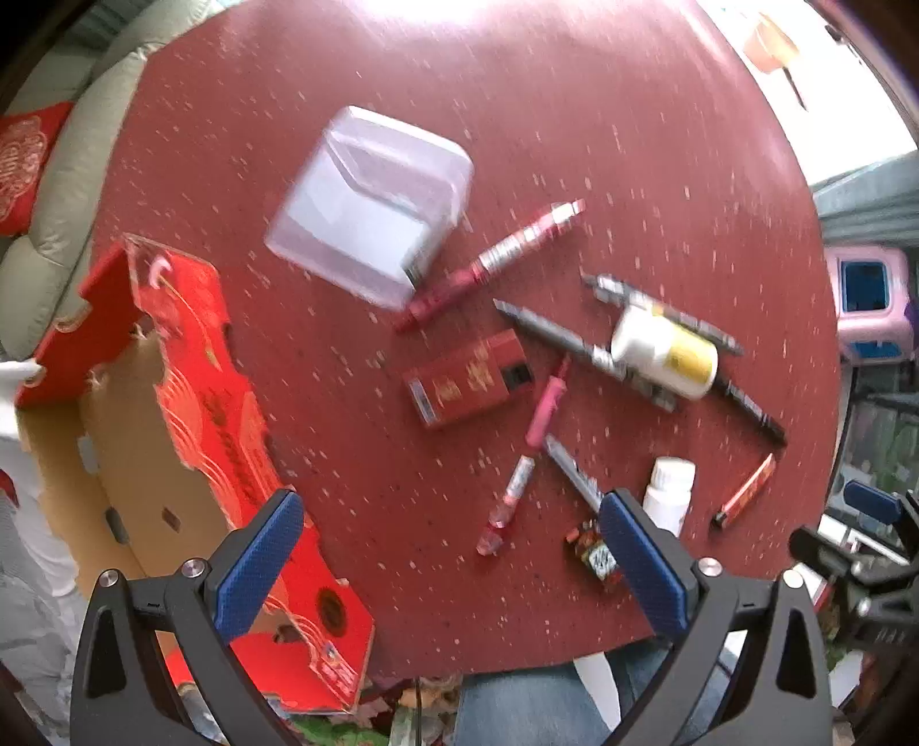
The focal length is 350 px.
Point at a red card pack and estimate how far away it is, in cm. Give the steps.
Location: (468, 378)
Opposite edges: (414, 407), (525, 356)
Span in pixels = √((525 − 414)² + (407 − 356)²) = 122 px
Real span ≈ 6.9 cm
Depth = focal length × real span ÷ span in pixels = 350 × 6.9 ÷ 122 = 19.8 cm
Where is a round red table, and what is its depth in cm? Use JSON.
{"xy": [574, 115], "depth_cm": 19.2}
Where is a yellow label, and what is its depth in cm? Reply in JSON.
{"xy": [690, 358], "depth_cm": 16.3}
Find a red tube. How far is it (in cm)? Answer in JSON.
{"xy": [744, 490], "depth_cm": 20.5}
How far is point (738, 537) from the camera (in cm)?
21.3
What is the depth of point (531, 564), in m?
0.219
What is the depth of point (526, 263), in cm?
20.4
